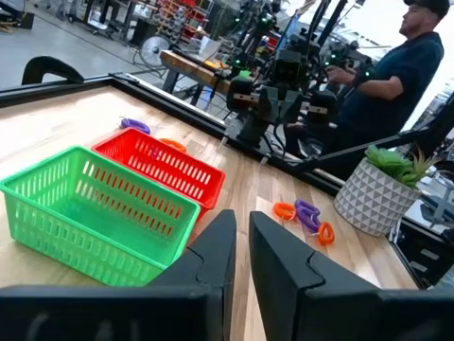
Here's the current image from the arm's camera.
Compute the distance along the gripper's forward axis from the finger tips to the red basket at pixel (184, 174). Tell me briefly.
It's 316 millimeters.

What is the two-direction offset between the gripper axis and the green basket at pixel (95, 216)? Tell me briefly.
Move 143 millimeters left and 98 millimeters down.

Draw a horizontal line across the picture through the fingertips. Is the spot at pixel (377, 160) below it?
No.

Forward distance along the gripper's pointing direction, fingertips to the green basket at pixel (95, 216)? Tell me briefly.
The green basket at pixel (95, 216): 192 millimeters.

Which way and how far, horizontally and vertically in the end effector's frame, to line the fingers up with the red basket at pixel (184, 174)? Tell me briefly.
Go 62 millimeters left and 96 millimeters down.

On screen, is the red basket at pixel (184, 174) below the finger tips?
No.

